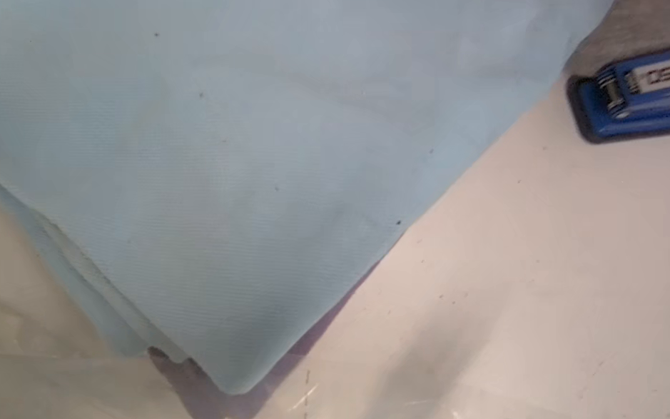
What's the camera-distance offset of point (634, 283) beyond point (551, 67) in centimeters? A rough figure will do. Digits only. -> 4
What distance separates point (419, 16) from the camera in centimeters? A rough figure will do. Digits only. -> 23
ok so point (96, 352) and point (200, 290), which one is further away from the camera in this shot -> point (96, 352)
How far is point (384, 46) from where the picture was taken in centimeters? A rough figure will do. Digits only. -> 23
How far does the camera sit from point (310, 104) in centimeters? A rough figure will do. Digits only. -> 22
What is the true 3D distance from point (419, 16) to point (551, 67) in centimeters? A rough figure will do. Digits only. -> 7
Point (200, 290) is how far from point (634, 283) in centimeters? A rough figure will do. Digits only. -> 23
